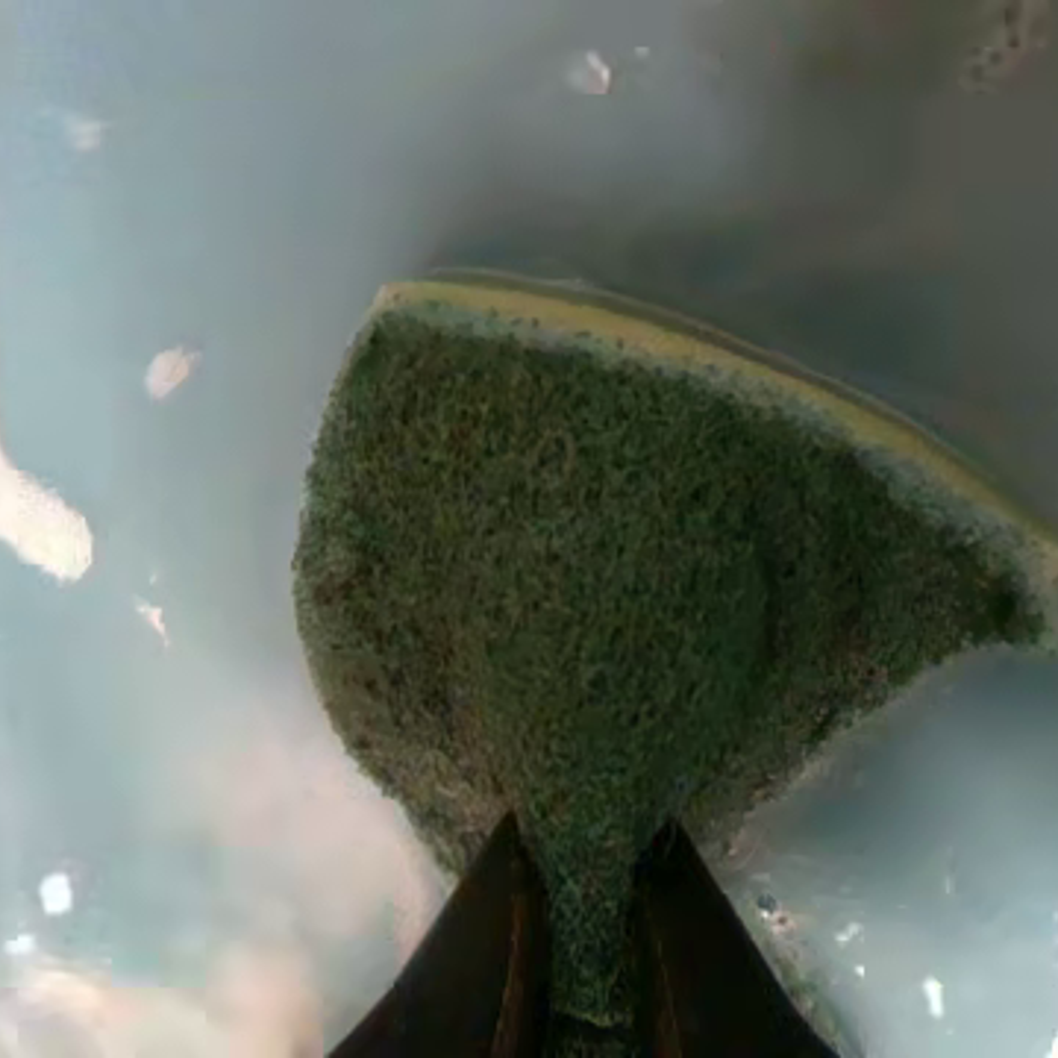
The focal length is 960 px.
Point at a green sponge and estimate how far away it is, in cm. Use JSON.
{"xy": [612, 589], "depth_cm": 8.5}
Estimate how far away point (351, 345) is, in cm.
9.8
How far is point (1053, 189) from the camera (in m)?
0.085
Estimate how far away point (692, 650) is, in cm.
8.6
